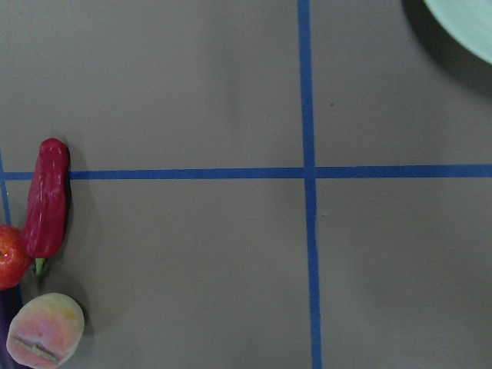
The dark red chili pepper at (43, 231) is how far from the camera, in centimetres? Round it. Its depth is about 39 centimetres.
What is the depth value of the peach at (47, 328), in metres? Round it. Looks like 0.38 metres.
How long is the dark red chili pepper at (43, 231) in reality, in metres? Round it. I'd say 0.14 metres.
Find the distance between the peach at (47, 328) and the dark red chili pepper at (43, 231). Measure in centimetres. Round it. Roughly 10 centimetres.
